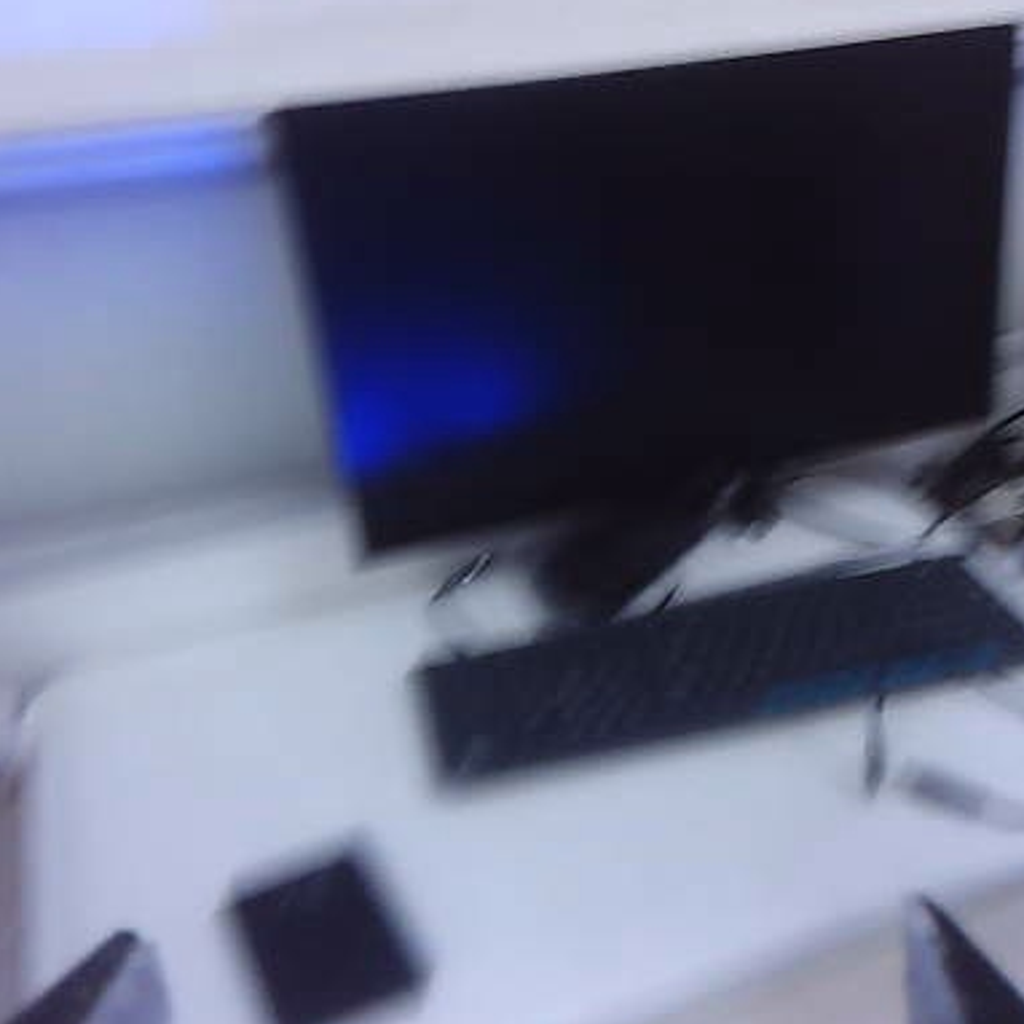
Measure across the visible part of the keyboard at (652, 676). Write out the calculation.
True size ≈ 41.9 cm
Endpoints: (430, 723), (997, 603)
Apparent size = √((997 - 430)² + (723 - 603)²) = 580 px
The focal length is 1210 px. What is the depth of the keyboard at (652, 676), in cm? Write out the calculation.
Distance from the camera = focal length · true size / apparent size = 1210 · 41.9 / 580 = 87.4 cm
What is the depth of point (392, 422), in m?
0.828
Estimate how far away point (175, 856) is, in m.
0.730
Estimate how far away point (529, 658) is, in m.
0.860
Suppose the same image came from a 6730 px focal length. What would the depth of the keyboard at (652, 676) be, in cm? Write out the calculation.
Distance from the camera = focal length · true size / apparent size = 6730 · 41.9 / 580 = 486.2 cm
